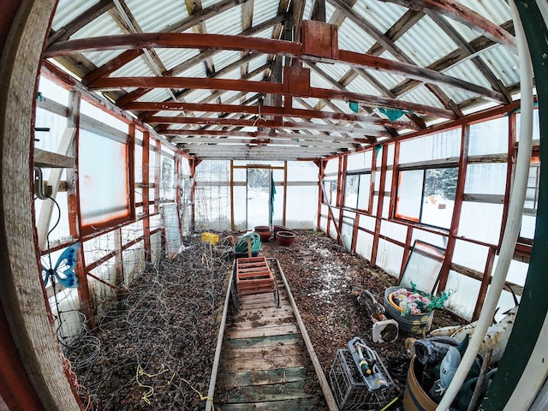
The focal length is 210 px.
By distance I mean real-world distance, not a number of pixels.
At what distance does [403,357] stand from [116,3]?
546 centimetres

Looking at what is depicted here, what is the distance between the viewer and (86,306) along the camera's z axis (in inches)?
122

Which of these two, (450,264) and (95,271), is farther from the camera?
(450,264)

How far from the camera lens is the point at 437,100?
3.77 meters

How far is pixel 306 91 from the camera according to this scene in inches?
108

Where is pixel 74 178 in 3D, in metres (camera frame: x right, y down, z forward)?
(-2.83, -0.38, 2.91)

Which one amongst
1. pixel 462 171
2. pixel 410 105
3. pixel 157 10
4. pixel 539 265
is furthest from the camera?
pixel 462 171

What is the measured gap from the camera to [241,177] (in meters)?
9.73

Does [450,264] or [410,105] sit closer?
[410,105]

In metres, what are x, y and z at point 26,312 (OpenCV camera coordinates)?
(-0.54, 0.23, 0.45)

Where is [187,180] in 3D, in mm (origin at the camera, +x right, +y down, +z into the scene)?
(-3625, -1054, 8594)

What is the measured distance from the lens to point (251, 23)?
329cm

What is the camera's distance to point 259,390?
250 cm

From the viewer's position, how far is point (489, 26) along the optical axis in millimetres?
1739

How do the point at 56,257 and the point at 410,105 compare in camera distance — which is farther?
the point at 410,105

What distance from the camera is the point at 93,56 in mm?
2537

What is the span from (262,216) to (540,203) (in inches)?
377

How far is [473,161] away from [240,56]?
4.70 metres

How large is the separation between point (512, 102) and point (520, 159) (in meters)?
3.69

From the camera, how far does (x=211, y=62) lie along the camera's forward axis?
351cm

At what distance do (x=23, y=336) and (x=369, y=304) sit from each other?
14.7 feet

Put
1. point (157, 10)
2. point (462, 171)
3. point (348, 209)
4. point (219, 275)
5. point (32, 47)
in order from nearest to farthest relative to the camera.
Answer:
point (32, 47) → point (157, 10) → point (462, 171) → point (219, 275) → point (348, 209)

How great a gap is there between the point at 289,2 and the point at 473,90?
9.25 ft
